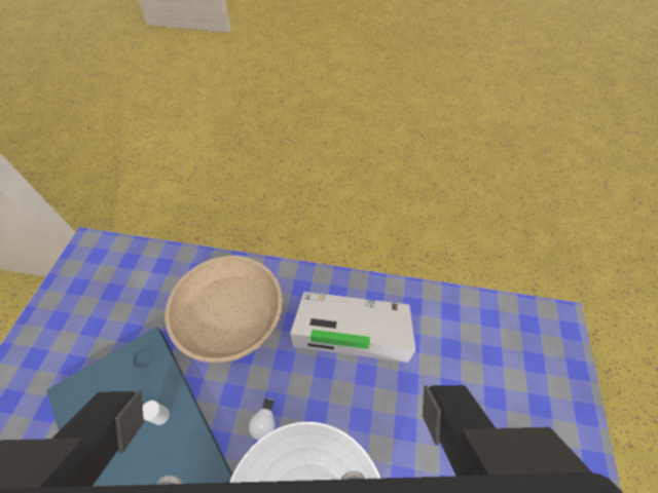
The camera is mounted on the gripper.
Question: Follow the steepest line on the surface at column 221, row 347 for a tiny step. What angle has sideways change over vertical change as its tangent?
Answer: about 88 degrees

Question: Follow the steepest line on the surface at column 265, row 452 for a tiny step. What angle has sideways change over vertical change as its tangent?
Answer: about 22 degrees

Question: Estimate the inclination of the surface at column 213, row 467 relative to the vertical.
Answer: about 90 degrees

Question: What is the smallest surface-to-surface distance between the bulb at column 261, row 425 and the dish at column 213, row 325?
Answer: about 5.1 cm

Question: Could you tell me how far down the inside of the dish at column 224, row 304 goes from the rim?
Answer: about 2.4 cm

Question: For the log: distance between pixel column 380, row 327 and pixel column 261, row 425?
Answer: about 17.0 cm

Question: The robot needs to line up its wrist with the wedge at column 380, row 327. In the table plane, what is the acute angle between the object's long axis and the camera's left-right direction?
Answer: about 8 degrees

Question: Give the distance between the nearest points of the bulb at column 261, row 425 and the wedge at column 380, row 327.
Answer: about 6.7 cm

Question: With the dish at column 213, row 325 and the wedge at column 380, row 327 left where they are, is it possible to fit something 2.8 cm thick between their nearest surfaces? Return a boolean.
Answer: false

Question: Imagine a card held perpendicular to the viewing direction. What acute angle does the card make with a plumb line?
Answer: about 57 degrees

